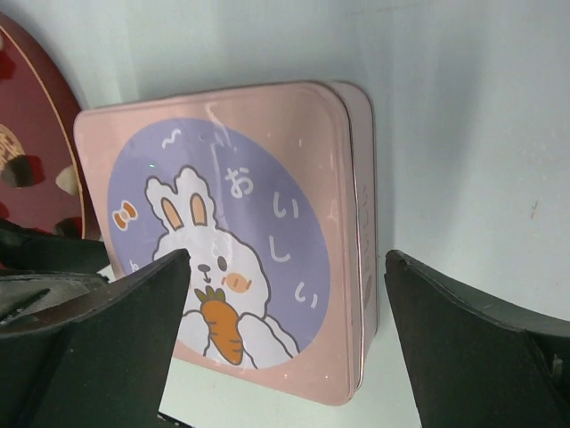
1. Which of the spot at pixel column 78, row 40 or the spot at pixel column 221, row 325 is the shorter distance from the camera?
spot at pixel column 221, row 325
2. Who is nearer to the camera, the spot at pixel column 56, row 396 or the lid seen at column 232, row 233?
spot at pixel column 56, row 396
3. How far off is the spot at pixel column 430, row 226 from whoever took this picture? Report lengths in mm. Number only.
207
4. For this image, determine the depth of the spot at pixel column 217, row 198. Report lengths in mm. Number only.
195
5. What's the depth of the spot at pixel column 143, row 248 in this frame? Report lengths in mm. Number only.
235
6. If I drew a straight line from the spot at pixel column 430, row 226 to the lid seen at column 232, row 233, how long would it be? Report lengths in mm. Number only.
117
